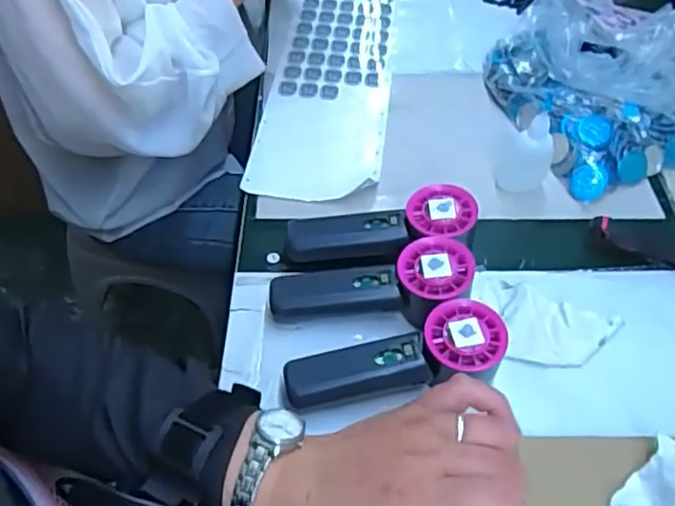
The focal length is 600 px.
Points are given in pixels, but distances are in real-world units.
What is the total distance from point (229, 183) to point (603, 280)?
1.522ft

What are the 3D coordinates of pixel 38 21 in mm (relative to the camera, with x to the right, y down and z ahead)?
(-238, -185, 481)

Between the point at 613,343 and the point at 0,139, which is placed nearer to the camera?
the point at 613,343

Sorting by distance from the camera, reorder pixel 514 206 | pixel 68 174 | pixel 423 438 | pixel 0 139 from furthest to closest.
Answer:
pixel 0 139
pixel 68 174
pixel 514 206
pixel 423 438

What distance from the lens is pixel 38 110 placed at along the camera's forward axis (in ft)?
1.843

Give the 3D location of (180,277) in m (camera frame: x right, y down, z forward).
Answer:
(-0.236, 0.037, 0.903)

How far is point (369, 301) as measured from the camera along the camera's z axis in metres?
0.463

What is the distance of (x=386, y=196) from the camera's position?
568 mm

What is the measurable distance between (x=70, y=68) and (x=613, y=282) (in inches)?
19.55

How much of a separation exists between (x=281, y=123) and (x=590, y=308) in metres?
0.347

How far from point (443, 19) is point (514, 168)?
264mm

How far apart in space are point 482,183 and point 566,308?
6.24 inches

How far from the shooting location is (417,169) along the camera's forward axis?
59.8 cm

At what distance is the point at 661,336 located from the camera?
0.480 m

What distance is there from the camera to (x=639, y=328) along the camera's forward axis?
482 millimetres

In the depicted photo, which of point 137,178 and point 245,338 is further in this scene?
point 137,178

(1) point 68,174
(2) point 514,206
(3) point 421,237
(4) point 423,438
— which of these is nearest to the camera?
(4) point 423,438

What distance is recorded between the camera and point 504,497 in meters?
0.284

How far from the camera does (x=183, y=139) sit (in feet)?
1.897

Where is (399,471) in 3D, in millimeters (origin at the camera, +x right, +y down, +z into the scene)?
(30, 105, 290)

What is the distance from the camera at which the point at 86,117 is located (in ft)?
1.789

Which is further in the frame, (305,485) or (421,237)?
(421,237)

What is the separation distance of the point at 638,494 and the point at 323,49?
0.549 meters
